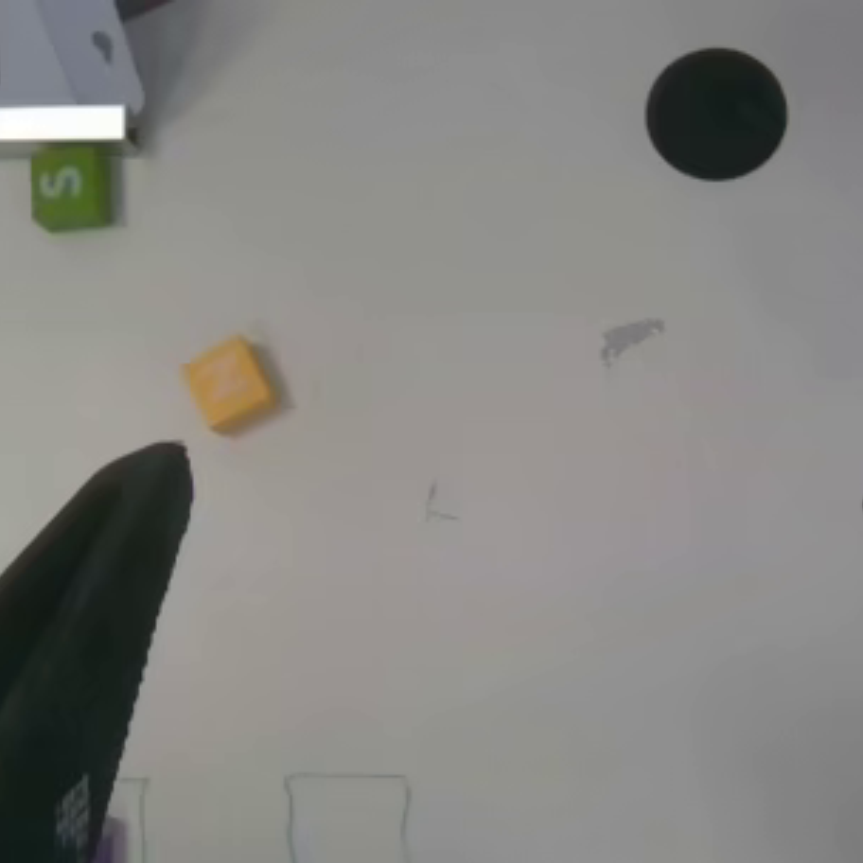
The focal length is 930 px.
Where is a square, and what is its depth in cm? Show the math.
Location: (344, 807)
Opposite edges: (290, 836), (404, 836)
Apparent span = 404 - 290 = 114 px
Physical span ≈ 4.6 cm
Depth = focal length × physical span / apparent span = 930 × 4.6 / 114 = 37.5 cm
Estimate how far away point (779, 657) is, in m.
0.368
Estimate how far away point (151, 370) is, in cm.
39.5
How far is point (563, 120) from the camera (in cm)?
39.2
